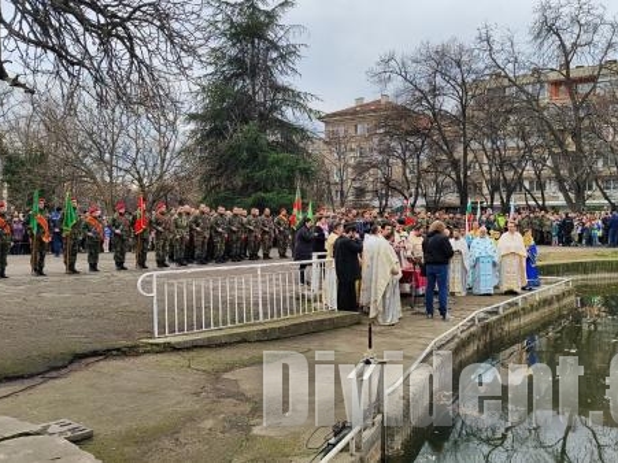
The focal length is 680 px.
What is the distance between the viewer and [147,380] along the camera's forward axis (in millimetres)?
7351

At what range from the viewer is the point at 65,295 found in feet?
41.3

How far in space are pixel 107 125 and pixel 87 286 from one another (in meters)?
20.2

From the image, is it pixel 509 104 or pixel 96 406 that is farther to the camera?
pixel 509 104

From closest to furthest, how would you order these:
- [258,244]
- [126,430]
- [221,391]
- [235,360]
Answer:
[126,430] → [221,391] → [235,360] → [258,244]

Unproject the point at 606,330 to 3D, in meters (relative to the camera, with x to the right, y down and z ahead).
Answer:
(6.02, 2.01, 13.59)

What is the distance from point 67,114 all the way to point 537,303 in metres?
10.3

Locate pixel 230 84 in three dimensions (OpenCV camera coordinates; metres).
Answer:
(-3.60, -6.80, 31.48)

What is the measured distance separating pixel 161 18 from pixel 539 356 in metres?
8.14

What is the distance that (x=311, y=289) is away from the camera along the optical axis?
11597mm

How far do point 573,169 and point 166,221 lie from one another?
28358mm

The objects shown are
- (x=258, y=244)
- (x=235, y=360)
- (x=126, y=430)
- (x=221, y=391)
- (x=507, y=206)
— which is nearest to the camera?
(x=126, y=430)

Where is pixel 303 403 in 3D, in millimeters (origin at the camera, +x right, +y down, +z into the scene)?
(-52, 1661, 6567)

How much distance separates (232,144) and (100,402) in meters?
24.0

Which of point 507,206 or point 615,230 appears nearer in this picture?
point 615,230

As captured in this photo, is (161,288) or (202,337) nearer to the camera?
(202,337)

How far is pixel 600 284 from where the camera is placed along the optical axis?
21.9m

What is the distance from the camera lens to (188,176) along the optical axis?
35.4m

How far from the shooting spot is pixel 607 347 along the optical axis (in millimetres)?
11889

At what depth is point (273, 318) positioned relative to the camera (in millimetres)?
10458

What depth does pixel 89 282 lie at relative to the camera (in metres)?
14.5

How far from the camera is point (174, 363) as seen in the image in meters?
8.13

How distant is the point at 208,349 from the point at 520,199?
223 ft
